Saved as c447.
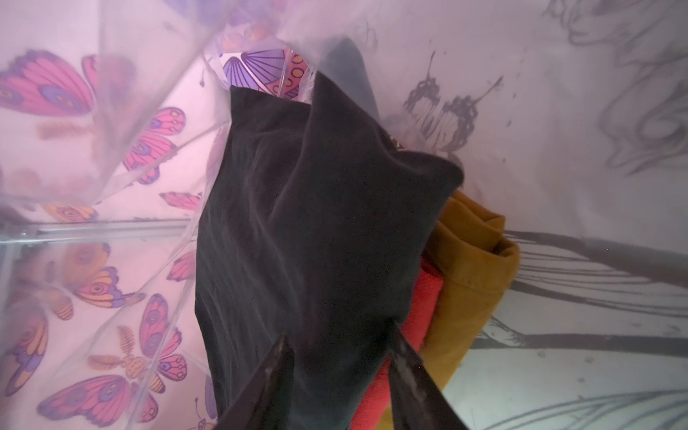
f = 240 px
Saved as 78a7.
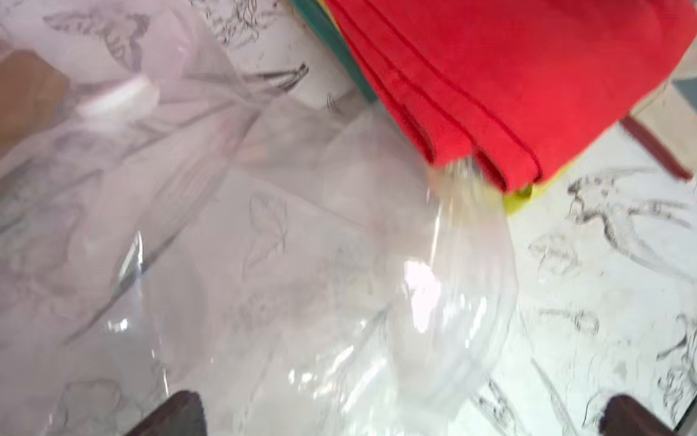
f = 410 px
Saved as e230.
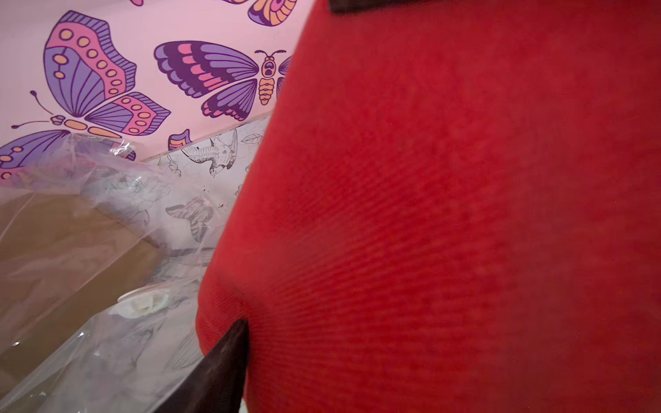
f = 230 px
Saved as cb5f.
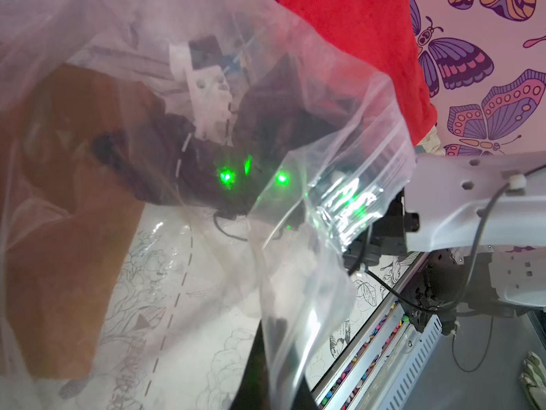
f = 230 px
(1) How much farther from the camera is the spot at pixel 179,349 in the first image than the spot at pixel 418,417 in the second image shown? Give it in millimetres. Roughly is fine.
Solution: 208 millimeters
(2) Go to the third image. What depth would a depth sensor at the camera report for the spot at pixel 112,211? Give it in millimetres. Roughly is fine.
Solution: 384 millimeters
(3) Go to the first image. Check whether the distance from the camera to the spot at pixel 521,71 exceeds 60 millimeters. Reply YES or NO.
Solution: YES
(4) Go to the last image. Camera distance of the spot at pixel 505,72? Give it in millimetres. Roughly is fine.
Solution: 476 millimeters
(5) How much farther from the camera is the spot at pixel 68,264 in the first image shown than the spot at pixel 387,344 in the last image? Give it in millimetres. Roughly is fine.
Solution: 76 millimeters
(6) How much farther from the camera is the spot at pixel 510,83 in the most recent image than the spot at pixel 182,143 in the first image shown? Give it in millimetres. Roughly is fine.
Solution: 97 millimeters
